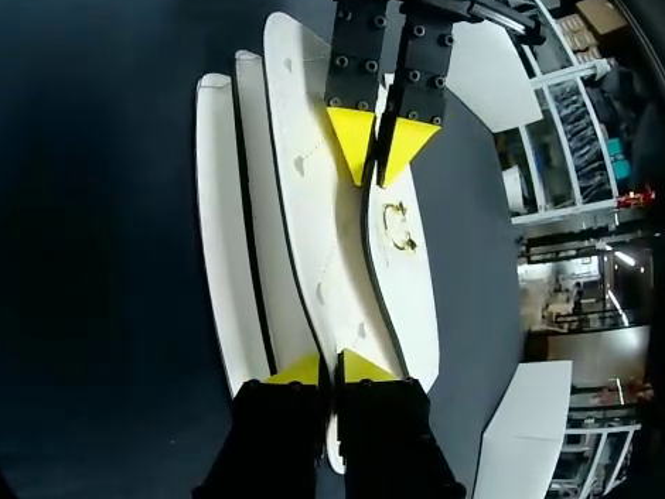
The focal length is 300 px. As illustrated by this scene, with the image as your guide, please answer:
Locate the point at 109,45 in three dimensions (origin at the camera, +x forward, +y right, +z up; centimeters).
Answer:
(9.5, -11.7, 10.5)

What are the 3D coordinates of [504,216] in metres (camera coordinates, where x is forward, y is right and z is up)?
(0.578, 0.378, 0.069)

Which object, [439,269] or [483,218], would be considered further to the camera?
[483,218]

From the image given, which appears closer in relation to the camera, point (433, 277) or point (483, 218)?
point (433, 277)

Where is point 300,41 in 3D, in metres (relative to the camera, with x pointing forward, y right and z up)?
(0.127, -0.016, 0.107)

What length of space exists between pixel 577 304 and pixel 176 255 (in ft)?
14.449

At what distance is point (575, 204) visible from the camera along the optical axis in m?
1.839

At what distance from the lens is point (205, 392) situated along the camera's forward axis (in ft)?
0.402

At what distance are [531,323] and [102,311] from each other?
4.539m

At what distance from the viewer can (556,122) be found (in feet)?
6.086

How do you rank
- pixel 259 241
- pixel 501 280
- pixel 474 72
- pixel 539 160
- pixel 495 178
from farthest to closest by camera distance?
pixel 539 160
pixel 495 178
pixel 501 280
pixel 474 72
pixel 259 241

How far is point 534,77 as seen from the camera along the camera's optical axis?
1940 mm

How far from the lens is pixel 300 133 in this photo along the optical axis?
0.390ft

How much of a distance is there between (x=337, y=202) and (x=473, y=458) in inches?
19.38

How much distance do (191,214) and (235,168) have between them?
34mm

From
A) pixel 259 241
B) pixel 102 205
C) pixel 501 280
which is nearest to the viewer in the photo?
pixel 102 205

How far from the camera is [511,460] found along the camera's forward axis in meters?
0.339

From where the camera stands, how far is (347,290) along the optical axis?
0.127 m

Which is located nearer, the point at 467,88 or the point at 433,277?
the point at 433,277

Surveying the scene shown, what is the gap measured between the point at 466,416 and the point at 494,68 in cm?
53.2

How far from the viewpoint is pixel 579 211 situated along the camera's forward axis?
1656 millimetres

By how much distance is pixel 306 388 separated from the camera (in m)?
0.083

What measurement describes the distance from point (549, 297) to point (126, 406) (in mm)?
4410
